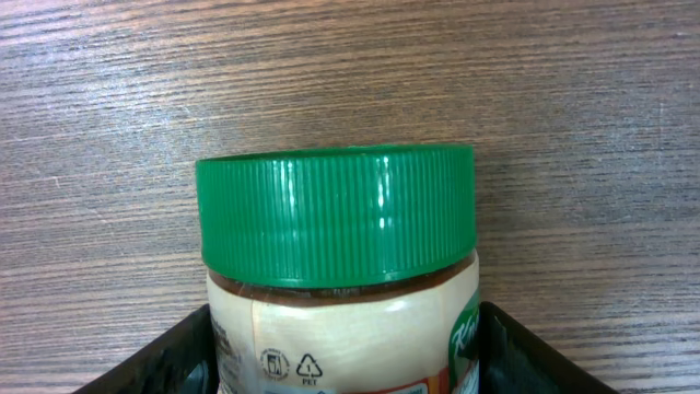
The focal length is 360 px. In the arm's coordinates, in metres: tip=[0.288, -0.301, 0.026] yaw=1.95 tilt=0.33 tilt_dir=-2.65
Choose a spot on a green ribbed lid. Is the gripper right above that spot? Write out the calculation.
Green ribbed lid: pixel (348, 217)
Where the gripper would land: (352, 278)
Gap right in the picture ≈ 0.002 m
Gap up in the picture ≈ 0.034 m
Picture right, in the arm's axes = (cos(yaw), sin(yaw)) = (cos(1.95), sin(1.95)) = (-0.370, 0.929)
Picture up, in the arm's axes = (-sin(yaw), cos(yaw)) = (-0.929, -0.370)
Move = gap right × picture right + gap up × picture up = 0.002 × (-0.370, 0.929) + 0.034 × (-0.929, -0.370) = (-0.032, -0.011) m
Target = tip + move = (0.288, -0.301) + (-0.032, -0.011) = (0.256, -0.312) m
Distance to move = √((-0.032)² + (-0.011)²) = 0.034 m
Lined up (within 0.02 m)? 0.034 ≥ 0.02, so no
